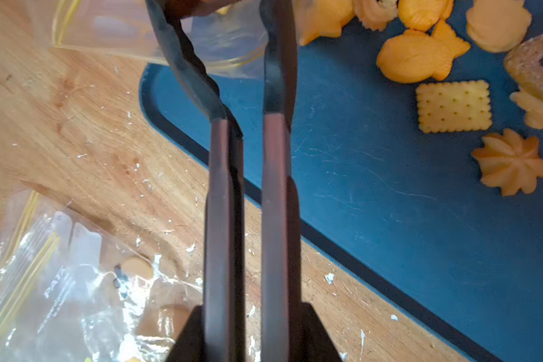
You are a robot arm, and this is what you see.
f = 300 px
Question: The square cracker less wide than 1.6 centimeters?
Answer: No.

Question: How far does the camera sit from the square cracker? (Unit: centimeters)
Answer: ~21 centimeters.

